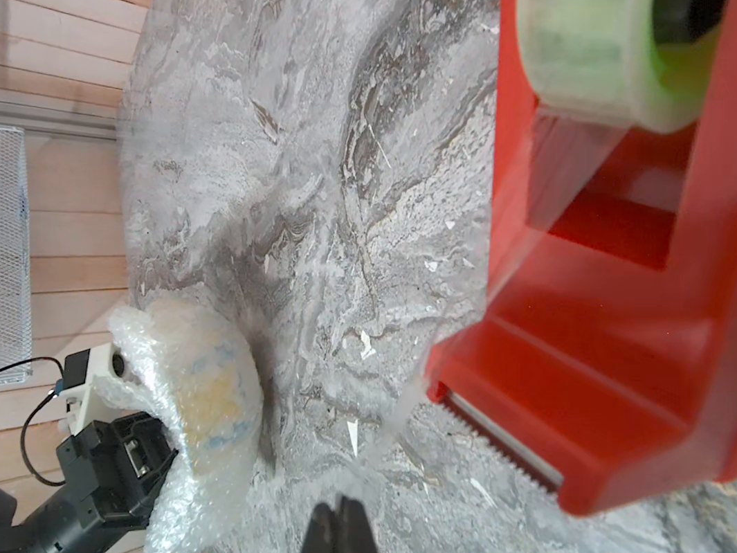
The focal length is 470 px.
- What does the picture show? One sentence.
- A red tape dispenser sits on a grey marbled surface, with a bubble-wrapped item near a black robot gripper at the left.
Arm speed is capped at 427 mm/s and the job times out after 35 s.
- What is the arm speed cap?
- 427 mm/s
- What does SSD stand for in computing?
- Solid-state drive
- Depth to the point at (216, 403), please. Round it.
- 28 cm
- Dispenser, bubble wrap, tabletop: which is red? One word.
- Dispenser
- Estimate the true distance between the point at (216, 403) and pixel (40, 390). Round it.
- 55 cm
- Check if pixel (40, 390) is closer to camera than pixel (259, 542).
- no
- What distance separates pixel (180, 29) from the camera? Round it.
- 47 cm
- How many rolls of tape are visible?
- One roll
